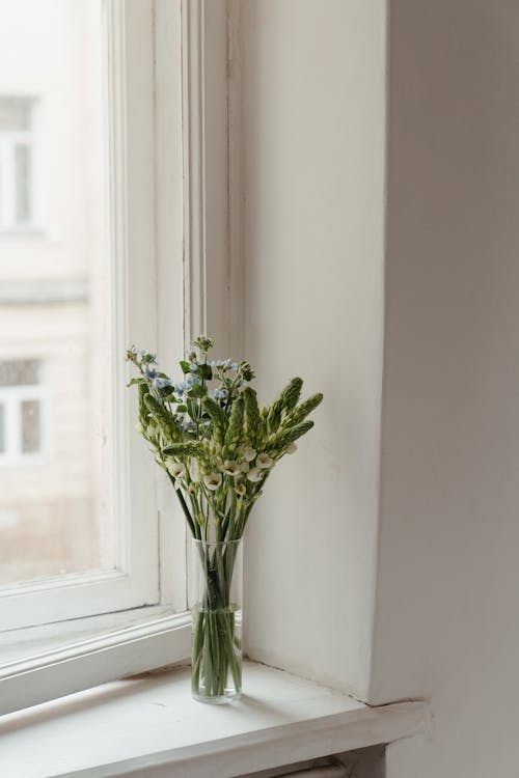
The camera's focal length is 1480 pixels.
| distance from camera to the clear glass vase (centimetres) | 186 |
| sensor-to-vase base distance (centimetres) | 188 |
| straight-line distance the bouquet of flowers at (x=217, y=476) to the vase base at (x=218, y=698) (centimetres) | 30 |
| the spot at (x=215, y=623) depth (from camera) (centimetres) | 186 |
| camera range to the bouquet of flowers (centimetres) | 179 |
| the spot at (x=134, y=282) camera range (centimetres) | 203 |
